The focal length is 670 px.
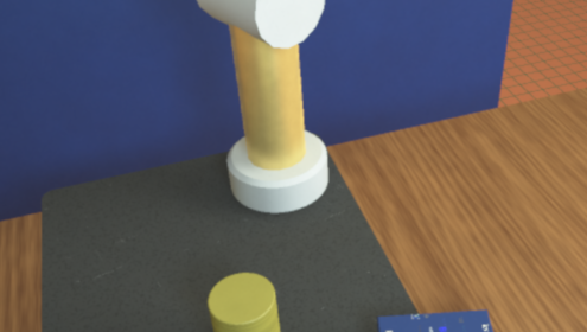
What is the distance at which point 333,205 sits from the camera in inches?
22.29

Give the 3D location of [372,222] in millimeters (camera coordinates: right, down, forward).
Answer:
(66, 47, 547)

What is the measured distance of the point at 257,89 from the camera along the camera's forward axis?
1.663 feet

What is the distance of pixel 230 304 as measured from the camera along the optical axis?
41.3 centimetres

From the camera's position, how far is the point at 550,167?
0.585 m

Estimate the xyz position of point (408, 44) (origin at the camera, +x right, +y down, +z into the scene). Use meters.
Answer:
(0.153, -0.162, 0.877)

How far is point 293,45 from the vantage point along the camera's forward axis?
497 mm

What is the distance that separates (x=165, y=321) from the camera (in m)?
0.483

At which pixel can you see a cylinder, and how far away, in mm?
(246, 326), 402 mm

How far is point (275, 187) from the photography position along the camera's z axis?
54.2cm

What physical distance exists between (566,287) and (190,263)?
28.6 cm

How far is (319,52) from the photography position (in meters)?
0.847
